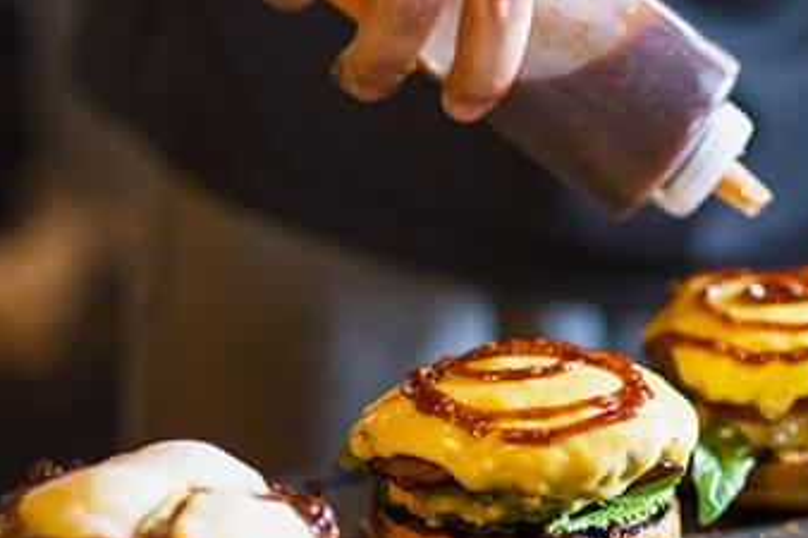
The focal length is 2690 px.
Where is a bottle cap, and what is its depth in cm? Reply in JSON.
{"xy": [706, 161], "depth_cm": 92.1}
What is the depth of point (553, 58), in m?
0.901
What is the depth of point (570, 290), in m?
1.228
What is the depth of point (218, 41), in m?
1.196
